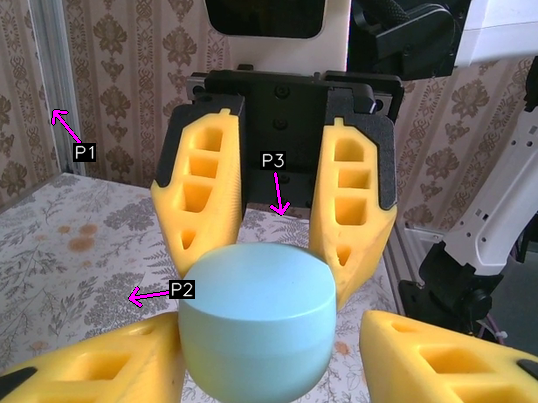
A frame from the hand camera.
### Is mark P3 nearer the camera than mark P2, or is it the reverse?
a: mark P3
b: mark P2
b

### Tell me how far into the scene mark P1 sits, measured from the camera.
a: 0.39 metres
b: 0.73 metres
b

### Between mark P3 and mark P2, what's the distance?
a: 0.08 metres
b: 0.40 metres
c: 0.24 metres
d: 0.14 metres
b

